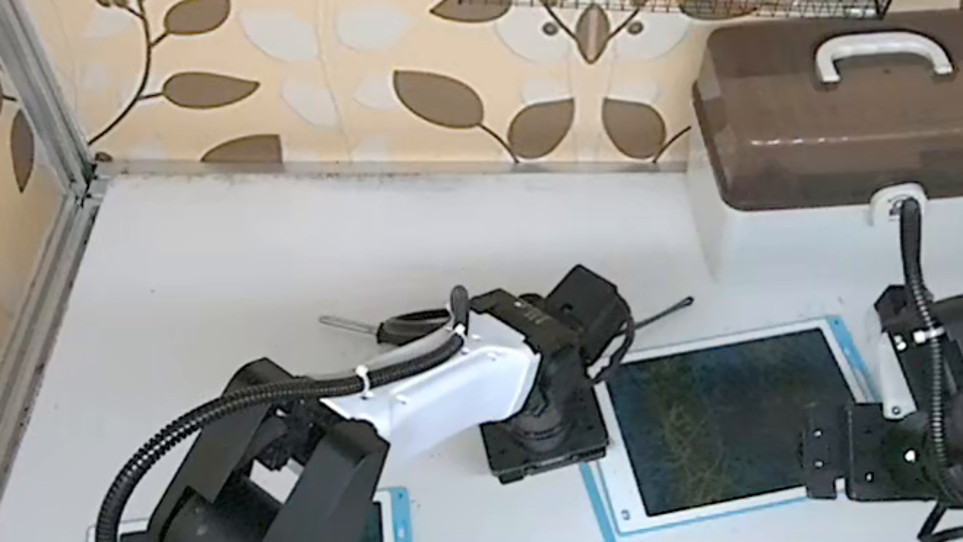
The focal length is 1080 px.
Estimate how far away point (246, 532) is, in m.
0.549
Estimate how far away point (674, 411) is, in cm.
102.8
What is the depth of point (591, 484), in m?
0.986
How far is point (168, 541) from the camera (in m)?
0.558
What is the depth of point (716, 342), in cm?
108.7
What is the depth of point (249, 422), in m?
0.557
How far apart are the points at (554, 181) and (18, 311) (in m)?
0.607
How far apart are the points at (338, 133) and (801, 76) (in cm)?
52.4
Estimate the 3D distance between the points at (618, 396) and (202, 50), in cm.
56.9
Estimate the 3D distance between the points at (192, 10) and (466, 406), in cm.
64.4
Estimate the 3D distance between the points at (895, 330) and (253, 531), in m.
0.386
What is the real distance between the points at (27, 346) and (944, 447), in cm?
92.9
